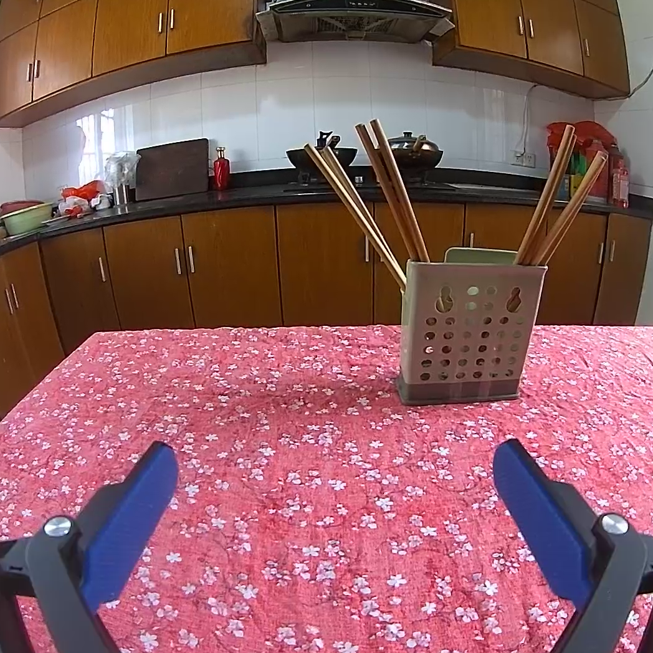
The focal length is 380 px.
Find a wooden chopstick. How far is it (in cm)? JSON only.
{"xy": [557, 232], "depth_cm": 29.0}
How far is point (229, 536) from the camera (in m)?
0.231
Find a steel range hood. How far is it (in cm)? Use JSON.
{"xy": [395, 21], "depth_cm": 130.6}
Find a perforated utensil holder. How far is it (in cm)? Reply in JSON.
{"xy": [468, 316], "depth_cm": 33.5}
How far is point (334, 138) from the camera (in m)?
1.388
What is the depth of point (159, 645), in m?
0.147
